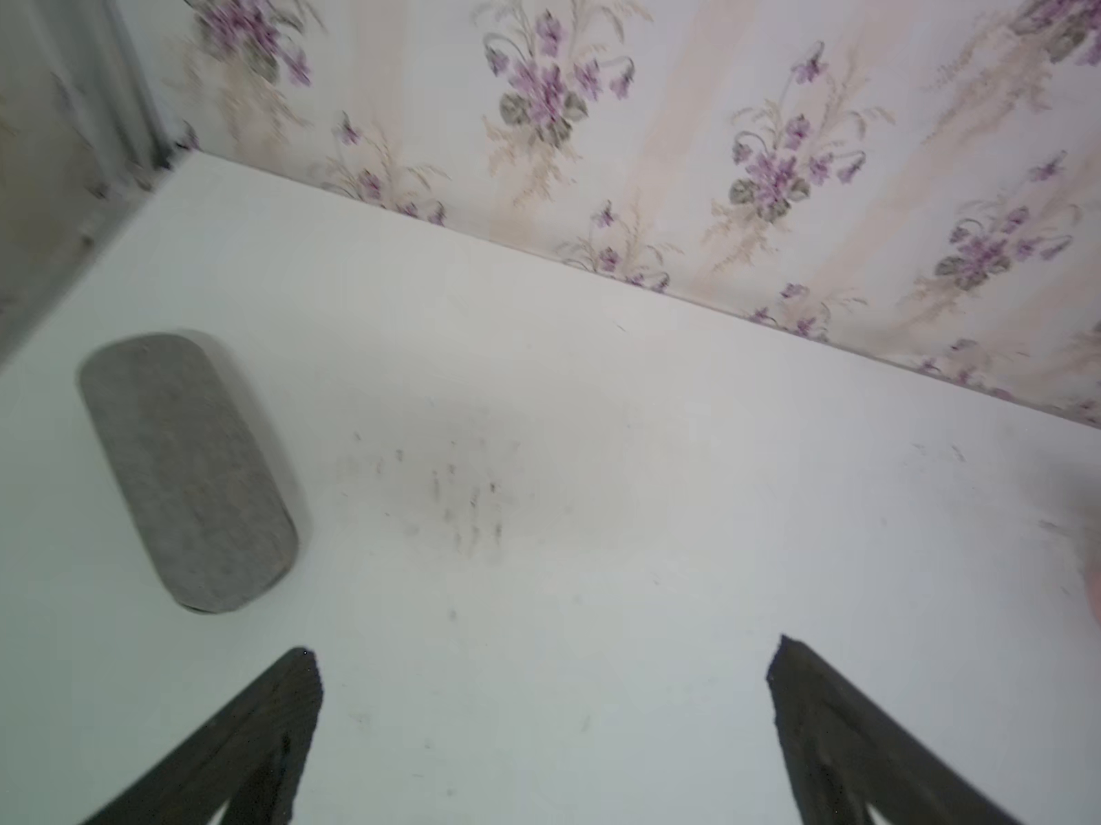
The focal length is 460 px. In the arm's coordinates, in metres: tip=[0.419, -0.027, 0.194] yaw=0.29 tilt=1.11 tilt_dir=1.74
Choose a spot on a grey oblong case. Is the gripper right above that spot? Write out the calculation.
Grey oblong case: at (186, 471)
Going straight down, the gripper lands at: (465, 725)
Gap right in the image ≈ -0.163 m
Gap up in the image ≈ 0.105 m
Image right, in the arm's axes = (cos(yaw), sin(yaw)) = (cos(0.29), sin(0.29)) = (0.958, 0.286)
Image up, in the arm's axes = (-sin(yaw), cos(yaw)) = (-0.286, 0.958)
Move = gap right · image right + gap up · image up = -0.163 · (0.958, 0.286) + 0.105 · (-0.286, 0.958) = (-0.186, 0.054) m
Target = tip + move = (0.419, -0.027) + (-0.186, 0.054) = (0.233, 0.027) m
Distance to move = √((-0.186)² + 0.054²) = 0.194 m
Lined up (within 0.02 m)? 0.194 ≥ 0.02, so no
